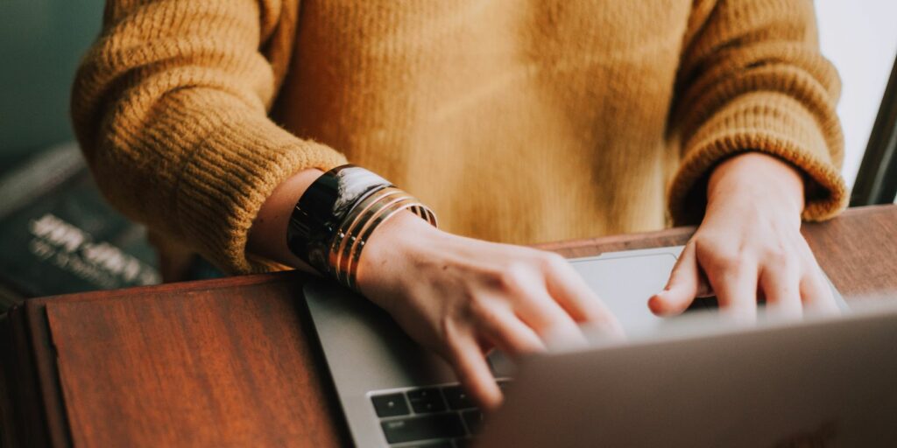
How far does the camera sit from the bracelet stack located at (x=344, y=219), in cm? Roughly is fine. 68 cm
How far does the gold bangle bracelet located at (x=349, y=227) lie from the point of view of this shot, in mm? 678 mm
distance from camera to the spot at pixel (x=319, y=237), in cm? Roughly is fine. 68 cm
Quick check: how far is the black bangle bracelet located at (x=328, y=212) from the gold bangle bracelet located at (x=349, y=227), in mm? 18 mm
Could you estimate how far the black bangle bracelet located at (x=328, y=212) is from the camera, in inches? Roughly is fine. 27 in
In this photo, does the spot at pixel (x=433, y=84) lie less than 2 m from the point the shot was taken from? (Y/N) Y
